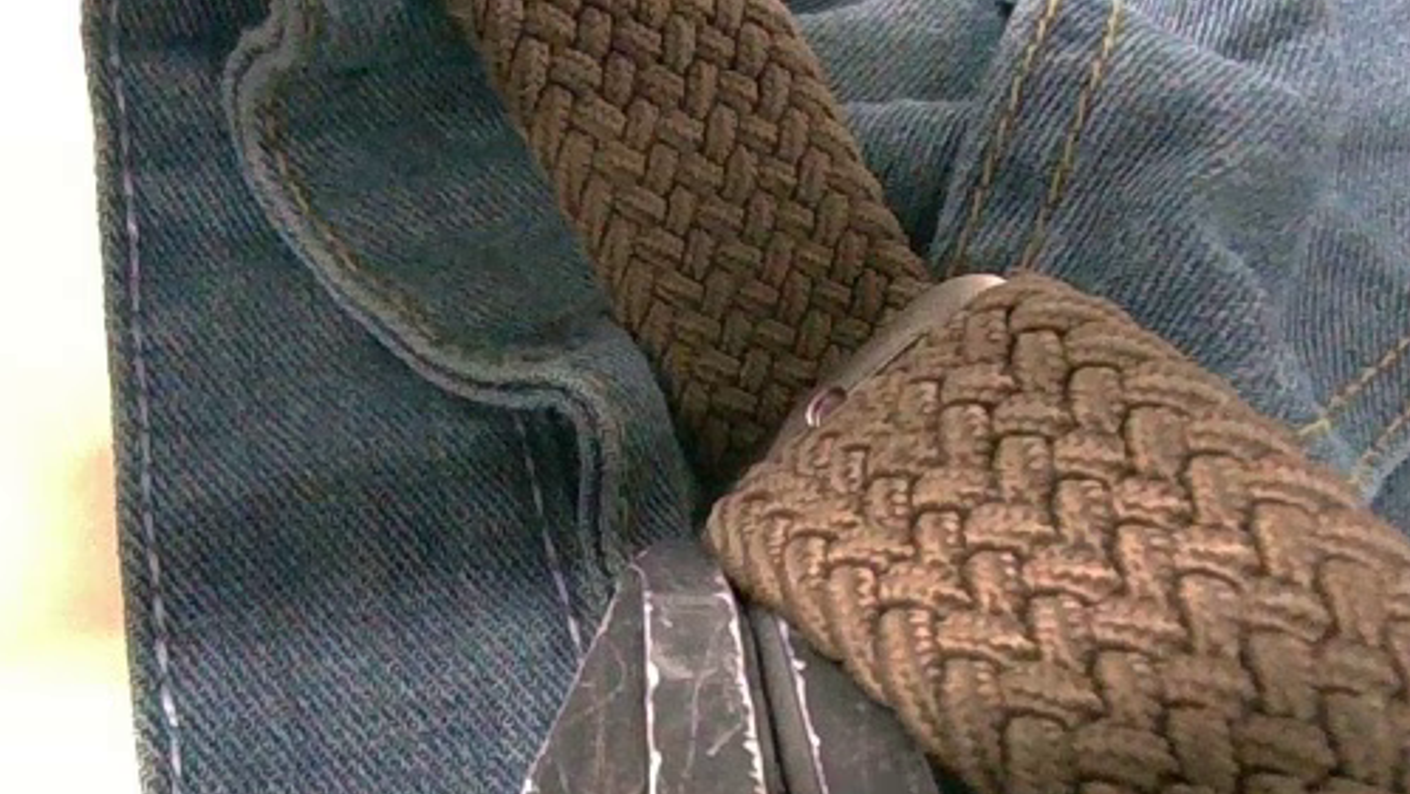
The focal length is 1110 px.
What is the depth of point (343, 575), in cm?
10.0
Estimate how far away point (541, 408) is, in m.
0.105
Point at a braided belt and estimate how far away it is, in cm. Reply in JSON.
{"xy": [1224, 699], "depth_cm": 6.1}
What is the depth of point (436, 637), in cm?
9.9
